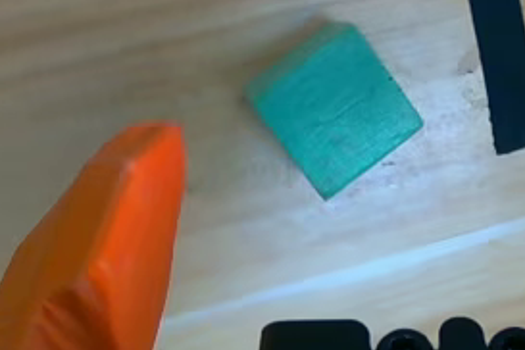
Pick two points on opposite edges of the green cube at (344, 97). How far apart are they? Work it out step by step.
Actual size ≈ 4.0 cm
Opposite edges: (281, 145), (386, 66)
Size in the image = √((386 - 281)² + (145 - 66)²) = 131 px
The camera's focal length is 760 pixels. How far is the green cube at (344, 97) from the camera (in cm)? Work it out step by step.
Depth = focal length × actual size / size in the image = 760 × 4.0 / 131 = 23.2 cm
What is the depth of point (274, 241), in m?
0.275
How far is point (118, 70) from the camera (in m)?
0.258
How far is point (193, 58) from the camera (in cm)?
26.2
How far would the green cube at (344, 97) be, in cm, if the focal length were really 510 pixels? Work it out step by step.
Depth = focal length × actual size / size in the image = 510 × 4.0 / 131 = 15.6 cm
